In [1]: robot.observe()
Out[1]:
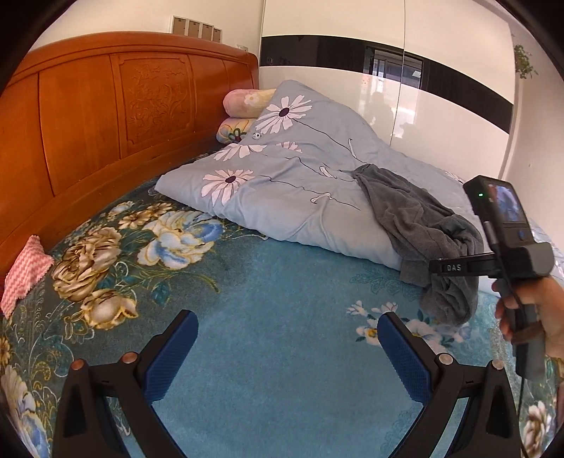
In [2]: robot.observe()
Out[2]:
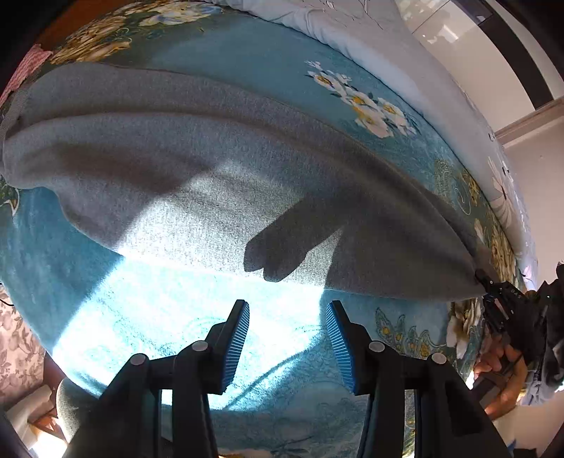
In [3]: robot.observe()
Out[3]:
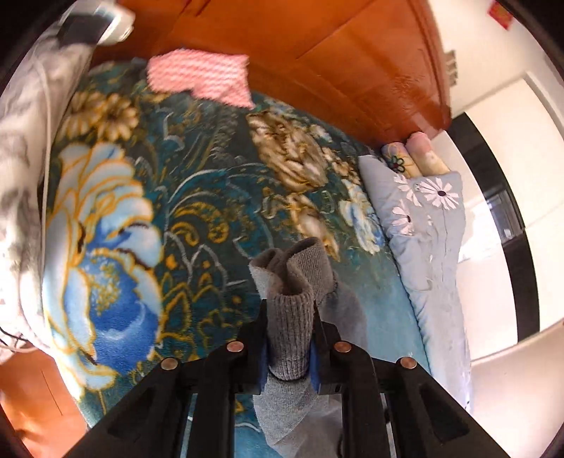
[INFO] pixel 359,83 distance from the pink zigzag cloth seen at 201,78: 48 centimeters.
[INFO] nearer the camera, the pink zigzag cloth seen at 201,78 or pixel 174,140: Pixel 174,140.
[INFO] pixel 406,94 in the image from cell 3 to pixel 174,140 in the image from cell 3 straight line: 86 centimeters.
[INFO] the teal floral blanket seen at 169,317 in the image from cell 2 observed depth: 15 centimeters.
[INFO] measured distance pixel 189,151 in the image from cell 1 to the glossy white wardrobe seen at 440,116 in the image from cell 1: 170 centimeters.
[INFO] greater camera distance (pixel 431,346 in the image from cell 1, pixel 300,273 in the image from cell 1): Pixel 300,273 in the image from cell 1.
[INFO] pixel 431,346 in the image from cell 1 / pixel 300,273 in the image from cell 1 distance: 25 centimeters.
